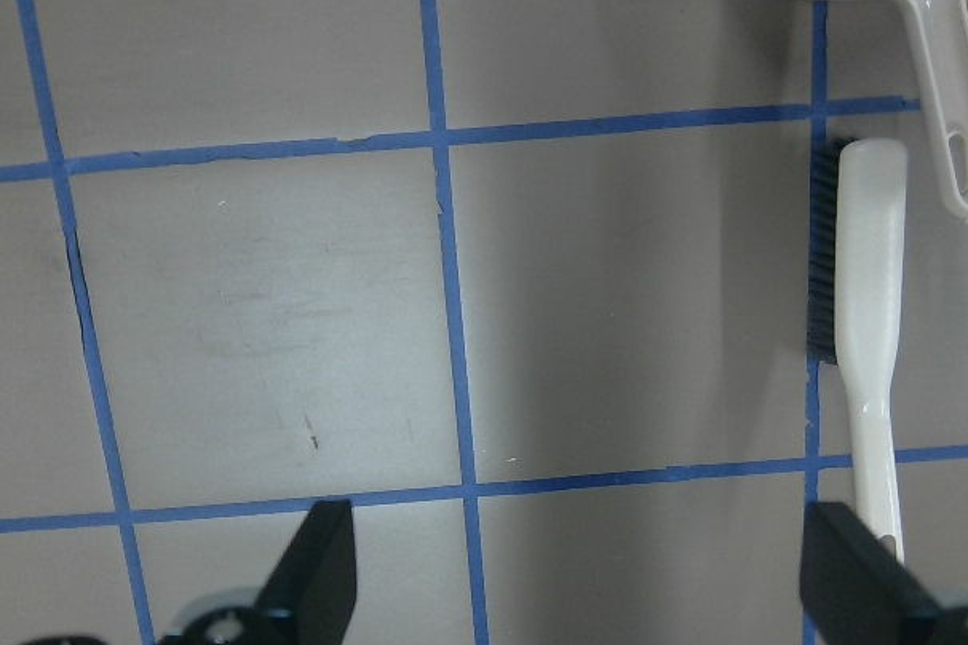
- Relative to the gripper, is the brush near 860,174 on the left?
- no
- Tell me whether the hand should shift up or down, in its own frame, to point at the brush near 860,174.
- up
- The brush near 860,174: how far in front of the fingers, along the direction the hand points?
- approximately 12 in
